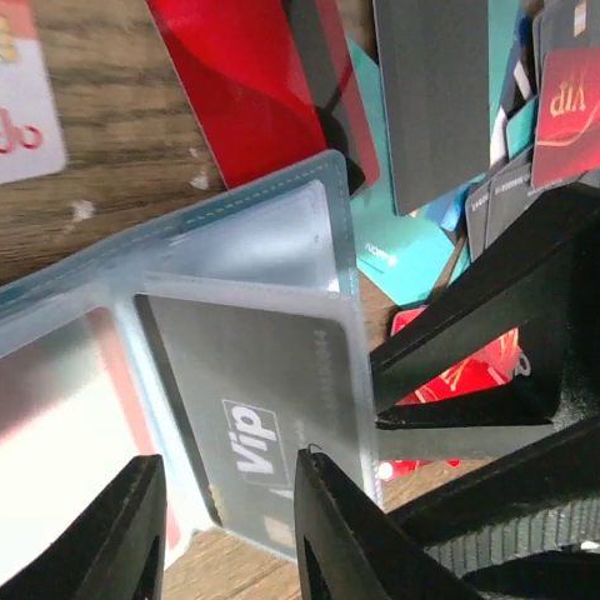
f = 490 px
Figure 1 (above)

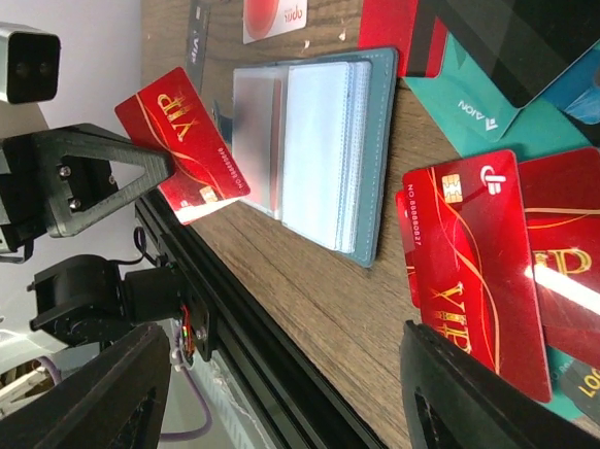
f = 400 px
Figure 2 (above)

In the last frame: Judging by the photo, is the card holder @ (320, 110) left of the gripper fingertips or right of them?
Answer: Right.
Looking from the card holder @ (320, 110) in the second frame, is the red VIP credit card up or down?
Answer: Up.
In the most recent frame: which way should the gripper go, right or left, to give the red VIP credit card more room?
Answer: Left.
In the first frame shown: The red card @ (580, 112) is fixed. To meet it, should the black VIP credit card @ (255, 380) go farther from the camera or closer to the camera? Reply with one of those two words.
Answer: Farther.
